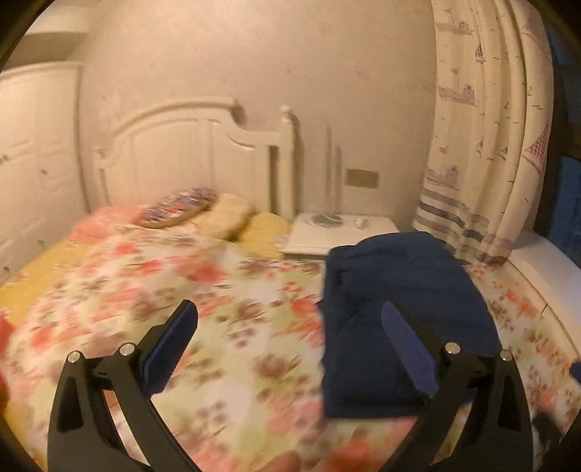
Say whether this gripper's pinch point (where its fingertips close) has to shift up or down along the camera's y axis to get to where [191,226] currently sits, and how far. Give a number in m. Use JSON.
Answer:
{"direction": "up", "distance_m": 0.090}

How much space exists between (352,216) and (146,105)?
4.690 ft

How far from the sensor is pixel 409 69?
76.4 centimetres

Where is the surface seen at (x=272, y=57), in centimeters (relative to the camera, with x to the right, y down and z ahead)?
(-8.6, -91.8, 85.3)

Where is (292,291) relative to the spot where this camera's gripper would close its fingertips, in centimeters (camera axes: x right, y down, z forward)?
(0.6, 6.3, 28.6)

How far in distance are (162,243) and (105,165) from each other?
4.577ft

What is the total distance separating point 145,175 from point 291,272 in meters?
1.261

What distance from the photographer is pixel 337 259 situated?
40.5cm

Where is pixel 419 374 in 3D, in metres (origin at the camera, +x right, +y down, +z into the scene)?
(0.049, 0.051, 0.062)

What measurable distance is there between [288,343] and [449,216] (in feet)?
2.712

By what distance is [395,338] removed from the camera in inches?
3.53

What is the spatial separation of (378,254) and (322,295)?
12.3cm

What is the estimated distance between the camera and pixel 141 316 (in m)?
0.296

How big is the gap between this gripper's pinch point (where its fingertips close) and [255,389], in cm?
19.6

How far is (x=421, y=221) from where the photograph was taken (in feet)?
2.770

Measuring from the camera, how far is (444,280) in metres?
0.277

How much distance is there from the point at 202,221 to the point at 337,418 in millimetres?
865

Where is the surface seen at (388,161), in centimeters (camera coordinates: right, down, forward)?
(50.6, -40.0, 101.6)

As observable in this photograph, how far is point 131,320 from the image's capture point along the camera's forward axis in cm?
28.1

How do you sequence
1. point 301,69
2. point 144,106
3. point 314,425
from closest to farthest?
point 314,425, point 301,69, point 144,106

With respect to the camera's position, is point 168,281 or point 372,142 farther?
point 372,142

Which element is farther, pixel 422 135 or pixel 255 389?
pixel 422 135

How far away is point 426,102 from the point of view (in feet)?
2.714

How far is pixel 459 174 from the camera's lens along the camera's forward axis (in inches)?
26.60

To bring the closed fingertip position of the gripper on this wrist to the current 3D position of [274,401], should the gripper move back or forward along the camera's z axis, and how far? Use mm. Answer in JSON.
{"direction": "forward", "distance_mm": 93}

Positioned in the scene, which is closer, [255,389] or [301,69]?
[255,389]

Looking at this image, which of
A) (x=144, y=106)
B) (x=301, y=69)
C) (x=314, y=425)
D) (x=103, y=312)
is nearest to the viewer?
(x=314, y=425)
